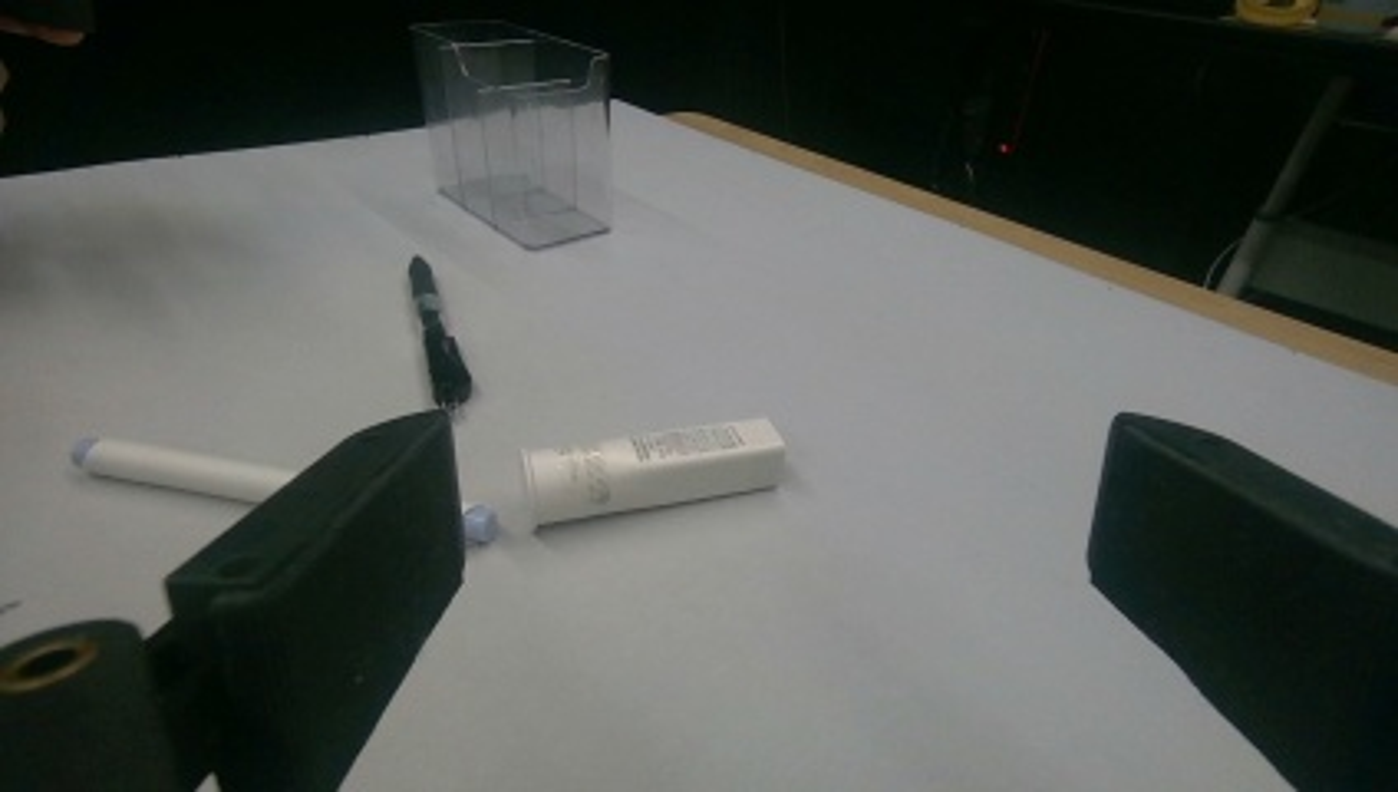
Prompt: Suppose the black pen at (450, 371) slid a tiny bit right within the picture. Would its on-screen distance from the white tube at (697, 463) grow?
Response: no

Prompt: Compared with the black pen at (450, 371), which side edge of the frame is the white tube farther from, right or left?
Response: left

